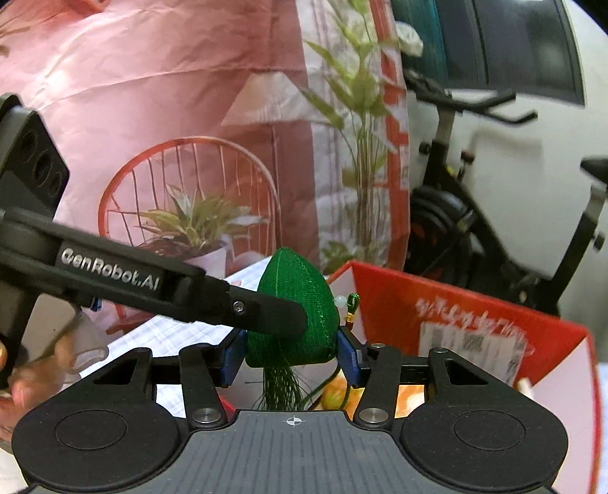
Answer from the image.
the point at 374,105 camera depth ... 0.711 m
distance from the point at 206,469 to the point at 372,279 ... 0.305 m
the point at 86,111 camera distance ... 0.364 m
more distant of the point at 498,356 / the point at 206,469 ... the point at 498,356
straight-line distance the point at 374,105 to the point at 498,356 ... 0.742 m
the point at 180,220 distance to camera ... 0.552 m
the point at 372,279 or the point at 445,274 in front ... the point at 372,279
